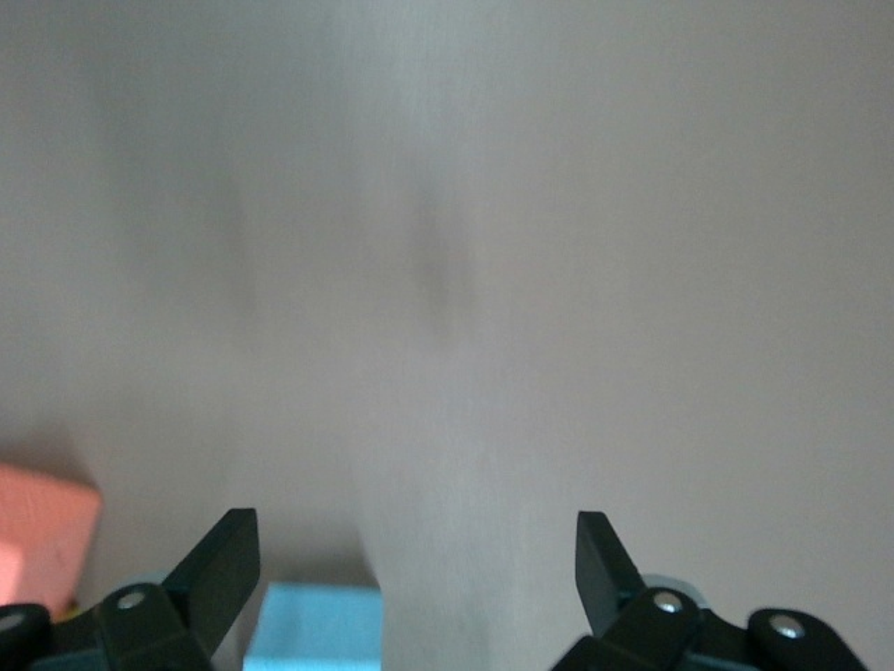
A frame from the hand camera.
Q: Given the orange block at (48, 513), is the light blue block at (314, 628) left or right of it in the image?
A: Right
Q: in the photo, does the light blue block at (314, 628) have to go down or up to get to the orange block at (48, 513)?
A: Up
